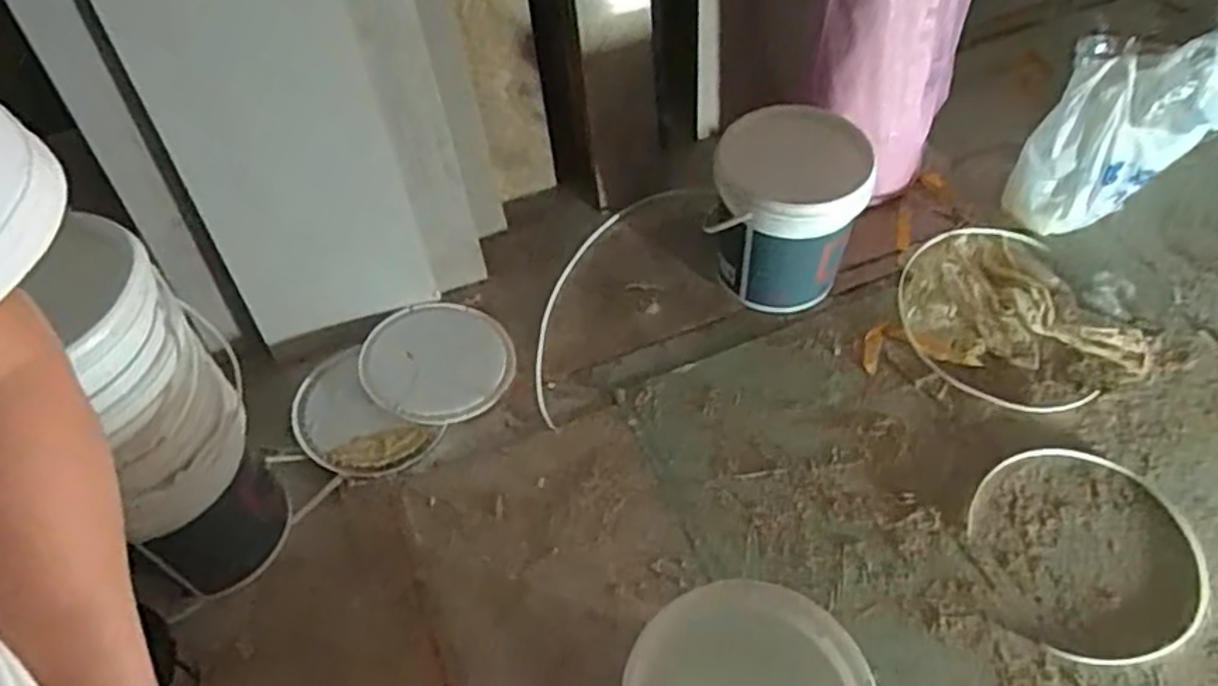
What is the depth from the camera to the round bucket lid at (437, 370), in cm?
159.4
